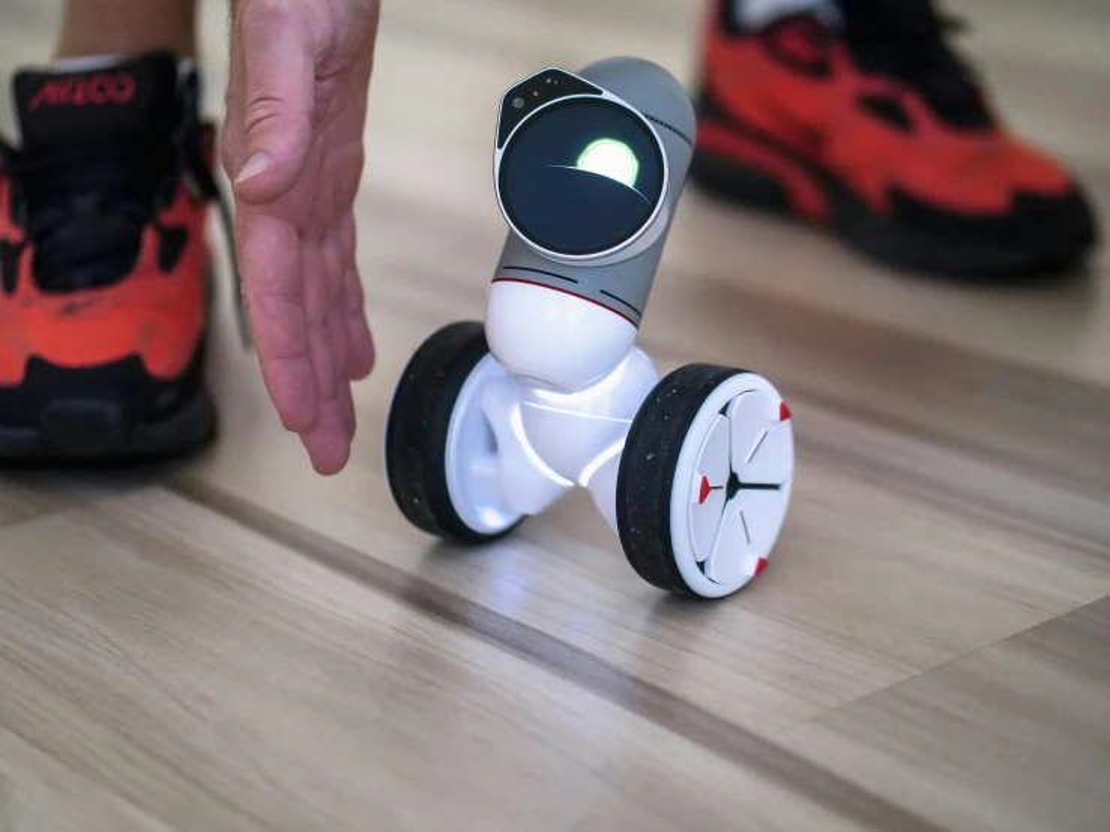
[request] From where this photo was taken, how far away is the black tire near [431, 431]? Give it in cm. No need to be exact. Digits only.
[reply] 84
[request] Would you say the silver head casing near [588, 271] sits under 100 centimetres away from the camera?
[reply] yes
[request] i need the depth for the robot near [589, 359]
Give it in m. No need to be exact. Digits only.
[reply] 0.81
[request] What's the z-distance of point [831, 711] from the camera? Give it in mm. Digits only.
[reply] 787
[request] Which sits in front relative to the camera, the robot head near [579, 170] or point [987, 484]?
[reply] robot head near [579, 170]
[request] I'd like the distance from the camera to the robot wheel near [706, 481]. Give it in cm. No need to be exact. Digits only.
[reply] 81
